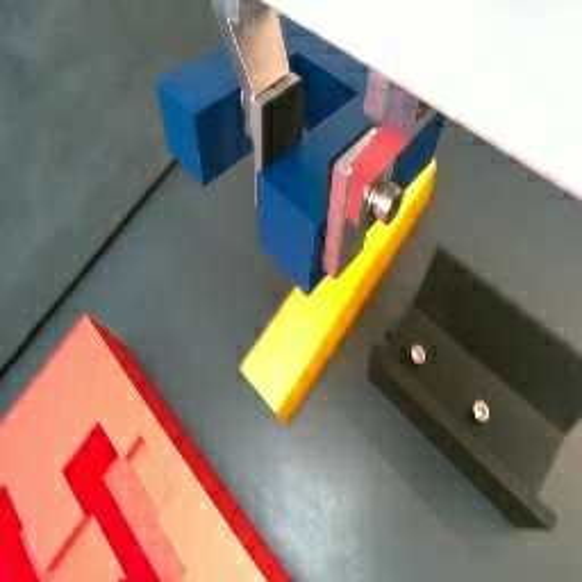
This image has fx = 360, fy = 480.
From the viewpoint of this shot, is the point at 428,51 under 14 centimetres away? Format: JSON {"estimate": true}
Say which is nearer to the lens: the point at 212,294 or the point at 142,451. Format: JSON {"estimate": "point at 142,451"}
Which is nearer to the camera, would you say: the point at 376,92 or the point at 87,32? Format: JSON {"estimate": "point at 376,92"}
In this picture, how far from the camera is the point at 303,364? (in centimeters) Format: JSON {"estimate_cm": 25.6}
